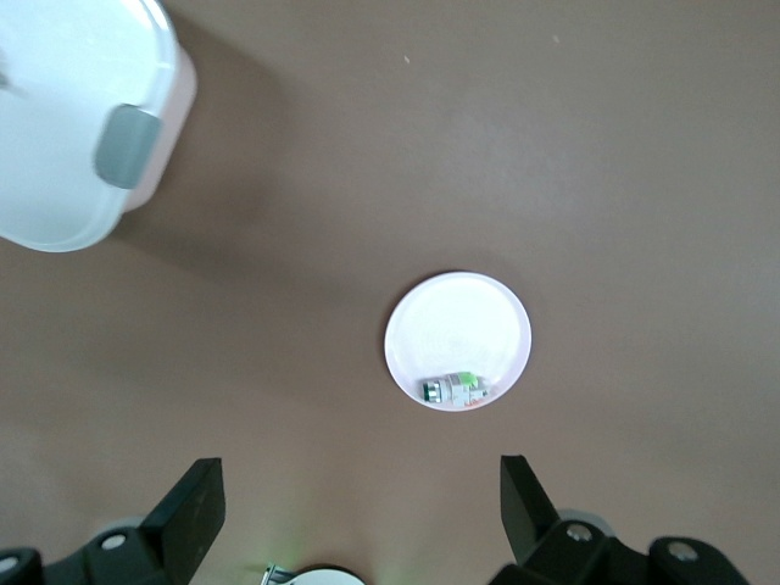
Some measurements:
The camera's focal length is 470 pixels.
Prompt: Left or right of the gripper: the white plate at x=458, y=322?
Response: right

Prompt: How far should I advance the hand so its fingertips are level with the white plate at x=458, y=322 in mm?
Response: 434 millimeters

